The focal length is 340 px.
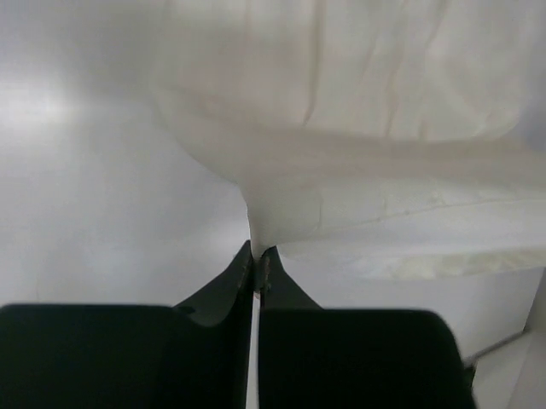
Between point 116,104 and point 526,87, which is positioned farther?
point 526,87

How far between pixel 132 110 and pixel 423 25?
25.9 centimetres

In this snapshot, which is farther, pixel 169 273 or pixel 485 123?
pixel 485 123

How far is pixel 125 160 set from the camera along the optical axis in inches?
9.19

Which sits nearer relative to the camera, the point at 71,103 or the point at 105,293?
the point at 71,103

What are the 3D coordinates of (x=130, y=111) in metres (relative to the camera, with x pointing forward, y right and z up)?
(0.225, -0.098, 0.065)

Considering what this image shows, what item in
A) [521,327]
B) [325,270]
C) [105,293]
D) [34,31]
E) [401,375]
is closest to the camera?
[401,375]

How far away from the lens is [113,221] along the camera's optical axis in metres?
0.243

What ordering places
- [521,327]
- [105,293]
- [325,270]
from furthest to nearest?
[521,327] > [325,270] > [105,293]

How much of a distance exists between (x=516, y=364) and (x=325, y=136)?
0.740 meters

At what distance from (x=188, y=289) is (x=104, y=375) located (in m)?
0.273

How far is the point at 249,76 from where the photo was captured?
25.0 centimetres

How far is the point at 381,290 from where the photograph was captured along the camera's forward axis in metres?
0.412

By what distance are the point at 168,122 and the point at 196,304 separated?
0.617 feet

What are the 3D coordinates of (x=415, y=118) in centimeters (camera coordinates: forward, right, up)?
(32.9, 14.1, 8.7)

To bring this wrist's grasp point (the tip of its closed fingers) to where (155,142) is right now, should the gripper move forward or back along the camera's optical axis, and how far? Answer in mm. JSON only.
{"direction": "forward", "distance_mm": 88}

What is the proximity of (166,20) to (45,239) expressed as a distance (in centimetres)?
17.0

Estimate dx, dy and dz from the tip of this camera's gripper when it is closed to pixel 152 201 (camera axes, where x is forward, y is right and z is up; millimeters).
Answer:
(101, -86, 20)

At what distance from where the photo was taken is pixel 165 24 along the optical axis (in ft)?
0.713

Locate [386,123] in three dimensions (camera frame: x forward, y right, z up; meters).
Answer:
(0.315, 0.107, 0.078)

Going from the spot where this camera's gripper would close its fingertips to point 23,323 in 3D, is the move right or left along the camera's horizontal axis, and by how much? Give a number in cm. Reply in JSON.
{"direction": "left", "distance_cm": 1.8}

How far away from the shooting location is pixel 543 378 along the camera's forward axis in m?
0.684

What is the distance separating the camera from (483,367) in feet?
2.068

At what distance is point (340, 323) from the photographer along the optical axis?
1.25 inches

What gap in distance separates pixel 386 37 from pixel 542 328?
71.1 centimetres

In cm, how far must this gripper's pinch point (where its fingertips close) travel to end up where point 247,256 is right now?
3.0

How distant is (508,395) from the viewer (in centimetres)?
73.9
